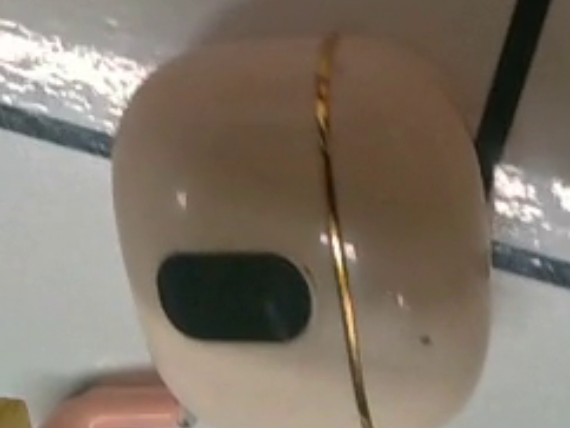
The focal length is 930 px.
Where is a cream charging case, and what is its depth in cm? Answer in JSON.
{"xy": [305, 217], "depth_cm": 10.6}
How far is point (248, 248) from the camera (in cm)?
10.8
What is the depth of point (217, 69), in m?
0.11
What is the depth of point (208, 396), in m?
0.12
